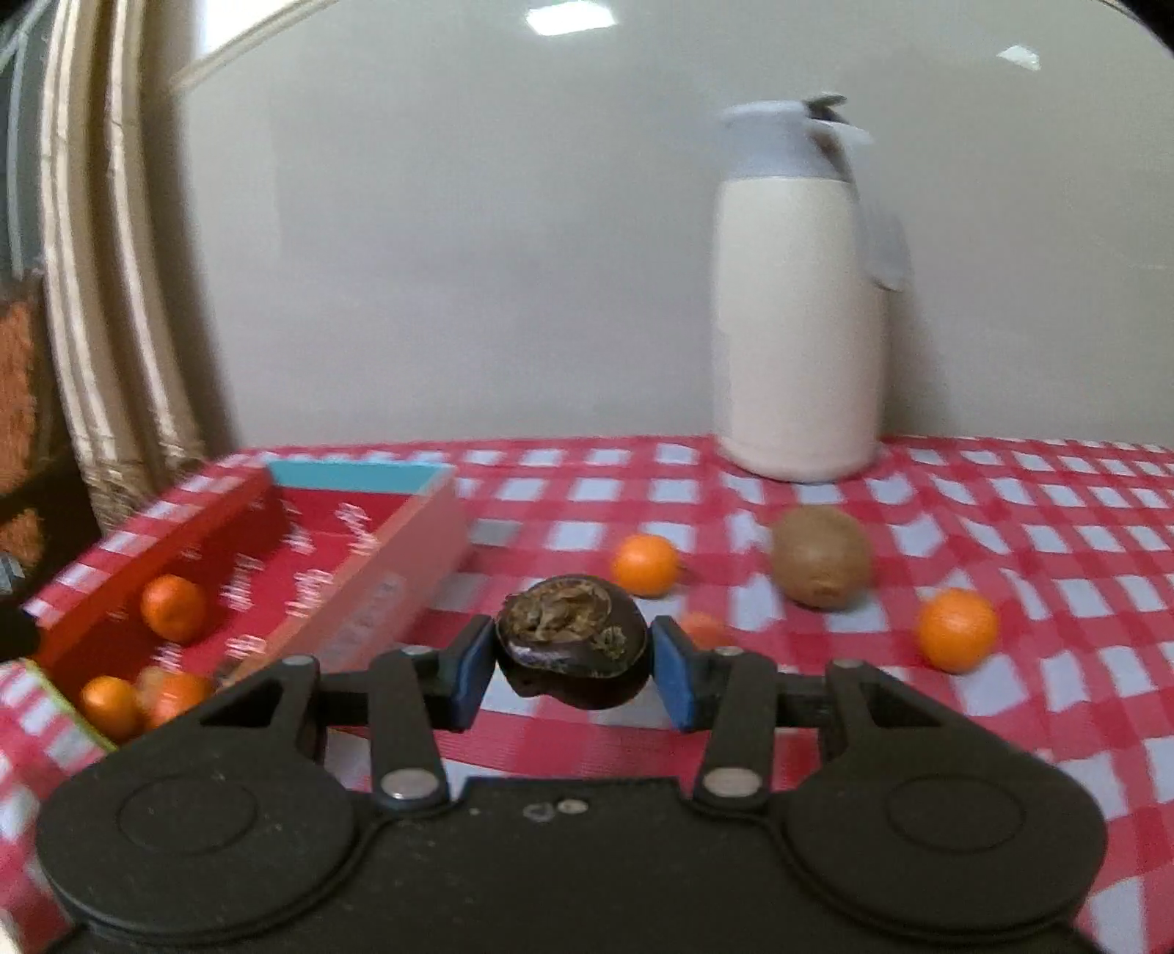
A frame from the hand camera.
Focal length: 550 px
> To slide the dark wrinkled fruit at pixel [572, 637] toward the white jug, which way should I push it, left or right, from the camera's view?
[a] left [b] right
b
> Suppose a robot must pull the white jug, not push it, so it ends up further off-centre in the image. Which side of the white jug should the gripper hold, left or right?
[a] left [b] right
b
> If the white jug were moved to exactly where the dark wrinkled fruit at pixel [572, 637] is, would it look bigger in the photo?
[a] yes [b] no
a
